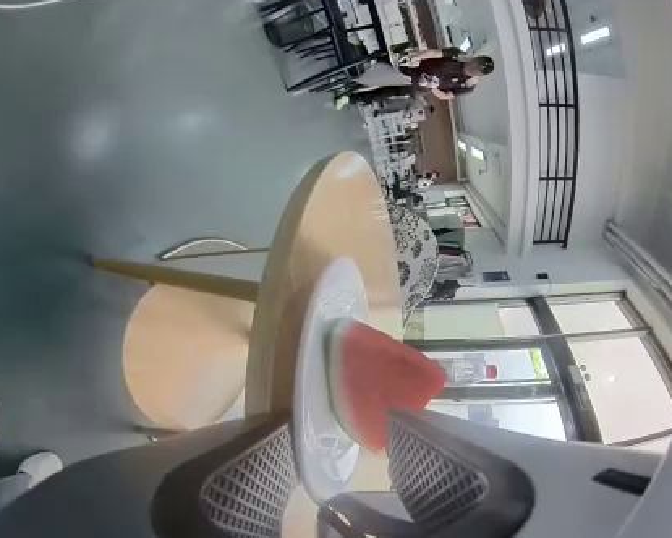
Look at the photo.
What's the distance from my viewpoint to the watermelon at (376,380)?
0.12 m.
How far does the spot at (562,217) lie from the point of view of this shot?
3.27 m.
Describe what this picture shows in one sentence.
A sideways view of a large indoor room shows a gripper reaching toward a slice of watermelon on a white plate on a light wooden table, with a stool, a person and glass doors beyond.
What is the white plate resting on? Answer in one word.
Table
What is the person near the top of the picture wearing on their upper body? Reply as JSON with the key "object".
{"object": "dark shirt"}
